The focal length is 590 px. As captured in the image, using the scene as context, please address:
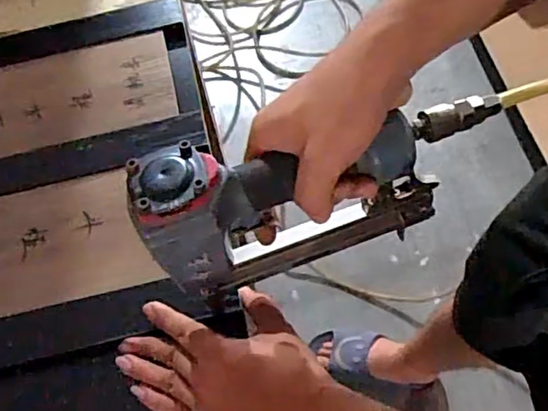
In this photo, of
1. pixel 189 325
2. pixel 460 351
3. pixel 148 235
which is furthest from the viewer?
pixel 460 351

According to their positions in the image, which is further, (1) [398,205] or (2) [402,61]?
(1) [398,205]

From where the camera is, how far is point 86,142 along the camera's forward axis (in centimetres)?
61.3

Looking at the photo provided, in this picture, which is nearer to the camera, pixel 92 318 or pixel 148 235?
pixel 148 235

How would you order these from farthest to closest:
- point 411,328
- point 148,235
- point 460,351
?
1. point 411,328
2. point 460,351
3. point 148,235

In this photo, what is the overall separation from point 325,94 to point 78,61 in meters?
0.407

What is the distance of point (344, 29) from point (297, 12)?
158 millimetres

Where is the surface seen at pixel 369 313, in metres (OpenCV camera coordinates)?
(0.230, 0.262, 1.438)

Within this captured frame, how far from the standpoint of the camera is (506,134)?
1.544 m

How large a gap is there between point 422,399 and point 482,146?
26.82 inches

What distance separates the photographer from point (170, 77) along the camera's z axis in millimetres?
653

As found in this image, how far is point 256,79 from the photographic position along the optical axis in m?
1.702

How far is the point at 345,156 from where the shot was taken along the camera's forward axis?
0.380 meters

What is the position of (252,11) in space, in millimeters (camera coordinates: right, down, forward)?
(-68, -601, 1826)

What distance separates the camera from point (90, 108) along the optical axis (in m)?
0.637

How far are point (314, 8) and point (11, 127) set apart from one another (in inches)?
53.19

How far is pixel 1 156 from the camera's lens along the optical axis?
613 millimetres

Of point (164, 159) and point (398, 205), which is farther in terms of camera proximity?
point (398, 205)

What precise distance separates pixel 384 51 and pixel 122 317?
31.6 cm

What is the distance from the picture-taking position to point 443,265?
1.360 metres

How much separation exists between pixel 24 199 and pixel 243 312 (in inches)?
10.13

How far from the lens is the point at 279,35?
68.96 inches

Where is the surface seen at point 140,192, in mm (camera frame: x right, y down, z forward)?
(-84, -8, 368)
